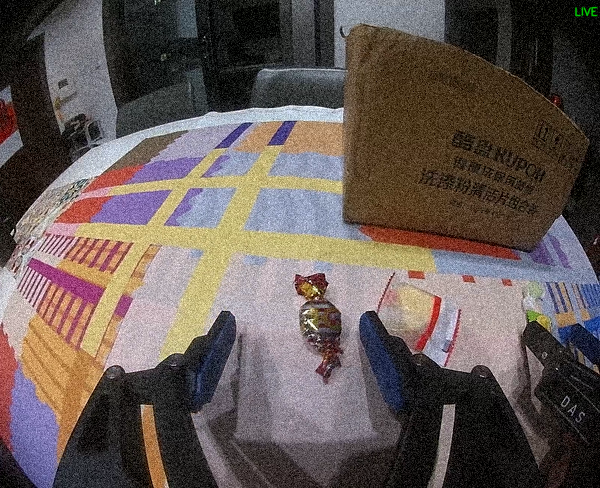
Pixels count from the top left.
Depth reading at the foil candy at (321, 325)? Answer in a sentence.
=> The range from the camera to the foil candy at (321, 325) is 11.3 centimetres.
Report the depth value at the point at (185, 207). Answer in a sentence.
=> The point at (185, 207) has a depth from the camera of 20.9 centimetres.
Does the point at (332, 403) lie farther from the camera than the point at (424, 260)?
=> no
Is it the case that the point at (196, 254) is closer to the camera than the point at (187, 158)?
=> yes
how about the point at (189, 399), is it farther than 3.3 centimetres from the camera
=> yes
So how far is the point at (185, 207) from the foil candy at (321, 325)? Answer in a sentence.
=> The point at (185, 207) and the foil candy at (321, 325) sit about 17.8 centimetres from each other.
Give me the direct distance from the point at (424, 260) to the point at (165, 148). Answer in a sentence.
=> Going straight from the point at (424, 260) to the point at (165, 148) covers 43.9 centimetres.
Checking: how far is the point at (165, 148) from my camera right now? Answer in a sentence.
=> In camera coordinates, the point at (165, 148) has a depth of 34.7 centimetres.
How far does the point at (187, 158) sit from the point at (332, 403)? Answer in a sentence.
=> The point at (332, 403) and the point at (187, 158) are 34.9 centimetres apart.
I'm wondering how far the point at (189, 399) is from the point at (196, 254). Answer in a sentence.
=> distance from the point at (196, 254) to the point at (189, 399) is roughly 12.8 centimetres
